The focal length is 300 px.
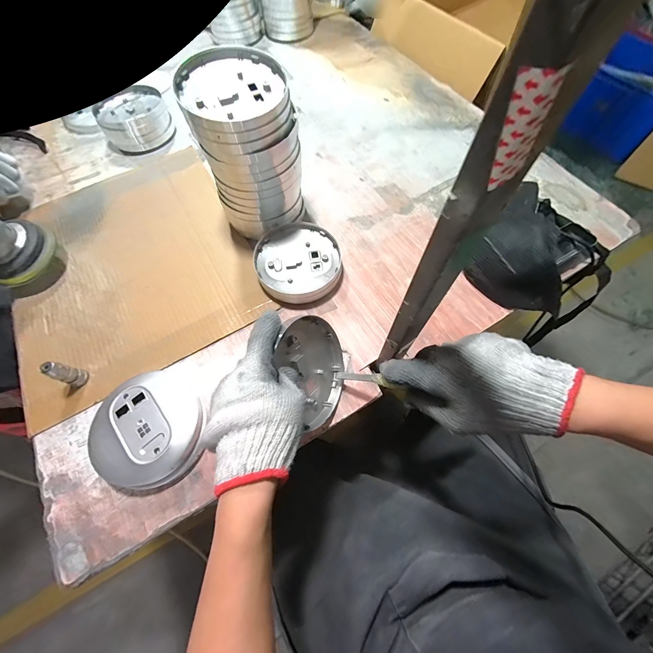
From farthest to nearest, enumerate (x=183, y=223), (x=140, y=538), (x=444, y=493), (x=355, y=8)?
1. (x=355, y=8)
2. (x=183, y=223)
3. (x=444, y=493)
4. (x=140, y=538)

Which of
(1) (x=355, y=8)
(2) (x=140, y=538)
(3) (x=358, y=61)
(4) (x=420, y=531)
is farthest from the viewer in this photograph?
(1) (x=355, y=8)

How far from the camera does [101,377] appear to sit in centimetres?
41.6

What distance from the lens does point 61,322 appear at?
1.497ft

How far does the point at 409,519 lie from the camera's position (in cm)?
41.8

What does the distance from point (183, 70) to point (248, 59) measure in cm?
8.4

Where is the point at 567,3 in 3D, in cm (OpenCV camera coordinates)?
(7.1, -9.6, 8.8)

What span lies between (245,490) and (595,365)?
1.42 metres

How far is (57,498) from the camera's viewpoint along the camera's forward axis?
36.0 centimetres

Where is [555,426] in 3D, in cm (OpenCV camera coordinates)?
(18.1, 7.9, 23.5)

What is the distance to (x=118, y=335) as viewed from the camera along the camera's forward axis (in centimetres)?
44.4

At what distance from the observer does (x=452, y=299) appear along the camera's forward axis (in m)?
0.47

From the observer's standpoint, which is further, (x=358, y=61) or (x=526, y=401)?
(x=358, y=61)

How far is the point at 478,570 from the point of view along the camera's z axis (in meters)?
0.35

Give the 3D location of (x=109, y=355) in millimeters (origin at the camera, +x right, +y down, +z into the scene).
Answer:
(-316, 42, 432)

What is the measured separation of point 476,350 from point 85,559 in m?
0.47

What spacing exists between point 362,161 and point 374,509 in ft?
2.06

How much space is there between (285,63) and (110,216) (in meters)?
0.56

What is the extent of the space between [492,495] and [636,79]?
176.9 centimetres

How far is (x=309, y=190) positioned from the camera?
1.831ft

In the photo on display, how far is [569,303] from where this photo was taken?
115.4 centimetres

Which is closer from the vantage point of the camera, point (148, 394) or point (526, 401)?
point (526, 401)

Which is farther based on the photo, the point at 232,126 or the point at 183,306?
the point at 183,306
